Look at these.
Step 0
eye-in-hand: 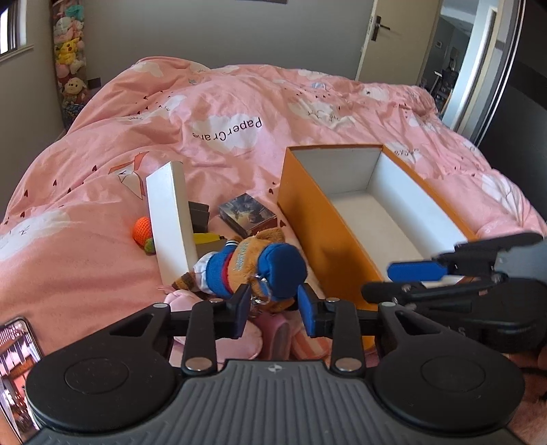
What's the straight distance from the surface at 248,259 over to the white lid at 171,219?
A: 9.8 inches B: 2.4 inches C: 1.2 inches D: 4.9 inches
D
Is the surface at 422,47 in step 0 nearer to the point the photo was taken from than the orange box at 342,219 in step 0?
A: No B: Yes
A
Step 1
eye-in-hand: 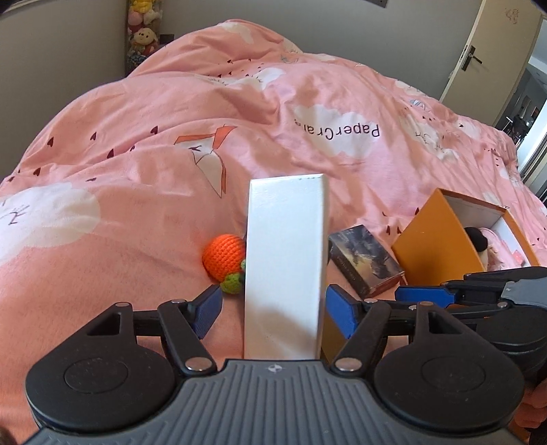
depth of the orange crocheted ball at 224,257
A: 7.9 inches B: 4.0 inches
A
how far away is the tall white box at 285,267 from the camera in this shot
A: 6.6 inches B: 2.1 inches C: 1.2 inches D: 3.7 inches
A
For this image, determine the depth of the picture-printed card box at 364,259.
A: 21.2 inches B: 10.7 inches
B
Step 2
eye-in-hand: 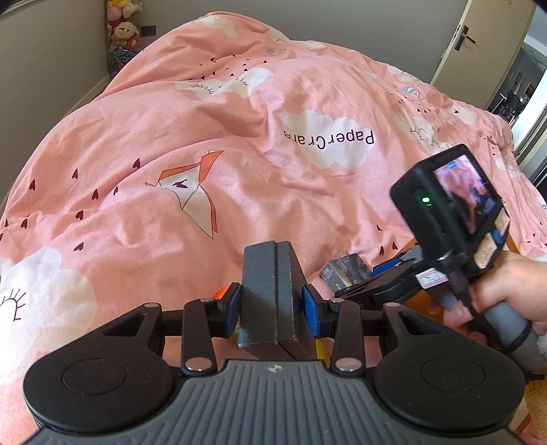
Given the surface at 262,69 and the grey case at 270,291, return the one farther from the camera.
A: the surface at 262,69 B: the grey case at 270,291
A
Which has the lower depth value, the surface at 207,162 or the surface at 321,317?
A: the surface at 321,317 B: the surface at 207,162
A
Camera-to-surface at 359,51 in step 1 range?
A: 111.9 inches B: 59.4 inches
B
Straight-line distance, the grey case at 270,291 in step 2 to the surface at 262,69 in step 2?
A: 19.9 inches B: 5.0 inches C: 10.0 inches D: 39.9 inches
A
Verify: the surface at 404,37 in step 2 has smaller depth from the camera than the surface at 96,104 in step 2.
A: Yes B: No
B
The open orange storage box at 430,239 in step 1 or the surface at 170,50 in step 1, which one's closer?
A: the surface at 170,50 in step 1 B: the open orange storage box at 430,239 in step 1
B
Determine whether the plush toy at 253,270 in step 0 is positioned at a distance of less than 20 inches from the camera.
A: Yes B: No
A
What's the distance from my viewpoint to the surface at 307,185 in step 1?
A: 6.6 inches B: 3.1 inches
A
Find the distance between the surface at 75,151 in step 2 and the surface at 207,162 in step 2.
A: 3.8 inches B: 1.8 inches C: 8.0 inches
C
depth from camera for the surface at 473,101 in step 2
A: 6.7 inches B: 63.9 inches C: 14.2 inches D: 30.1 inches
B
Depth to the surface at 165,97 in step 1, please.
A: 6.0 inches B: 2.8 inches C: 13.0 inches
C
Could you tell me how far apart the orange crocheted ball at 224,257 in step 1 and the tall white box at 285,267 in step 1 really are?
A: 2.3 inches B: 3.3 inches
A
